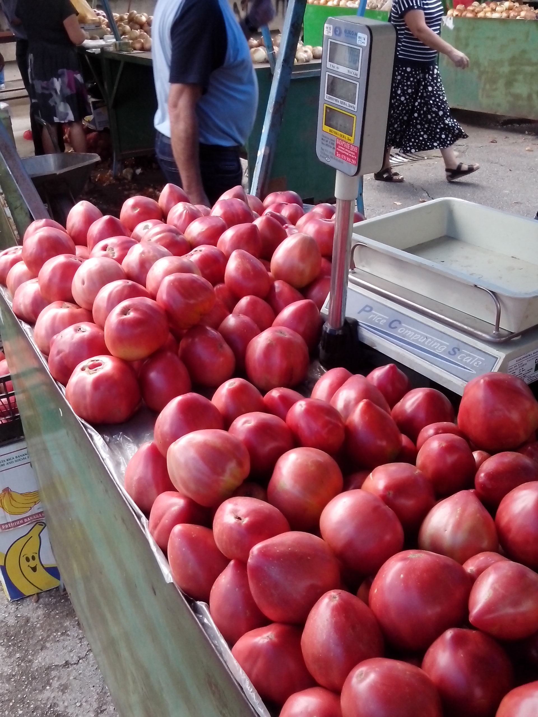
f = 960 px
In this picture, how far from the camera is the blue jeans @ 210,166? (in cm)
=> I'd say 413.7 centimetres.
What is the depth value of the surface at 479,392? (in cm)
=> It's roughly 238.6 centimetres from the lens.
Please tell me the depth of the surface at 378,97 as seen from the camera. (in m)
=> 2.336 metres, roughly.
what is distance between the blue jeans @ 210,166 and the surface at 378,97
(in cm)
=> Approximately 188.5 centimetres.
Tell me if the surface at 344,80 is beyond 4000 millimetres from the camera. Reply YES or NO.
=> NO
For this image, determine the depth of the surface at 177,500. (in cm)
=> The depth is 235.6 centimetres.
